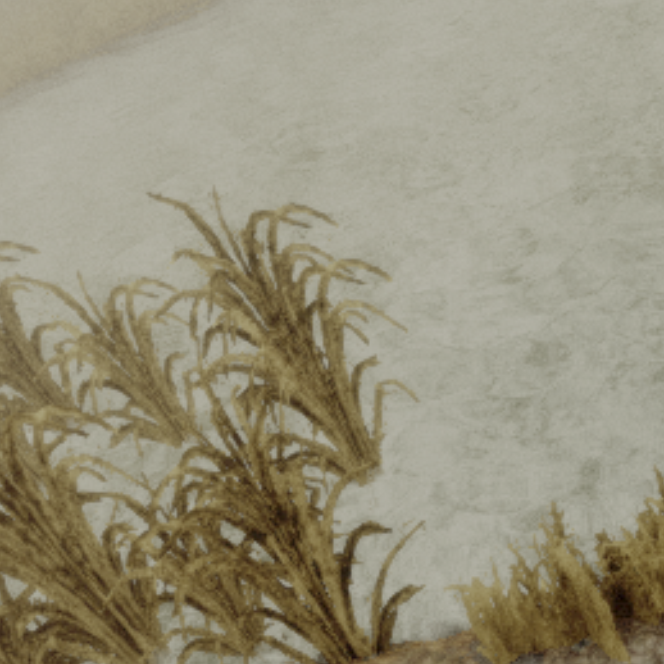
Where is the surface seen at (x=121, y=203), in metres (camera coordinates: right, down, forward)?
(-2.17, -1.37, 9.30)

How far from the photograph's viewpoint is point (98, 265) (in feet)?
27.4

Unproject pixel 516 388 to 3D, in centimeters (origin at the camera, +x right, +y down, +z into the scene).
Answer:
(113, 34, 484)

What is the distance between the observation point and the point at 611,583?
9.19 ft

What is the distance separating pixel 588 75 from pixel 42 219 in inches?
240

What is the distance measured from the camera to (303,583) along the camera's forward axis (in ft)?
10.2

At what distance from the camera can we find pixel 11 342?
224 inches

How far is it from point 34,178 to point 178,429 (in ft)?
21.7

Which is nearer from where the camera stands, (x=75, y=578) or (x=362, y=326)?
(x=75, y=578)

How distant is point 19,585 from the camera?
17.3ft

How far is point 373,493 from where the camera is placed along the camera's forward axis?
4507mm

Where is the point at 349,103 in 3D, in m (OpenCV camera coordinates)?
(0.25, -2.51, 9.14)

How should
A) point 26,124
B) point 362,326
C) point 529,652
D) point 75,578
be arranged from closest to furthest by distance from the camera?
1. point 529,652
2. point 75,578
3. point 362,326
4. point 26,124

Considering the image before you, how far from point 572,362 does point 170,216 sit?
502cm

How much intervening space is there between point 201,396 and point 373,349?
51.2 inches

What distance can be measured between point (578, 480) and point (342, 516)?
1.34 m

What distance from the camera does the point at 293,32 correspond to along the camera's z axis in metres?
11.8

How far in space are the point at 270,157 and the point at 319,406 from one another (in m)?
5.26

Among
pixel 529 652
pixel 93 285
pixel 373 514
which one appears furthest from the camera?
pixel 93 285

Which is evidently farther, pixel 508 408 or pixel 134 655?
pixel 508 408

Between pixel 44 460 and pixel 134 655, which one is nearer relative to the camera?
pixel 44 460

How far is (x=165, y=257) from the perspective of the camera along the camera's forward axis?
796 centimetres

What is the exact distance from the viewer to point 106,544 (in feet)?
12.5
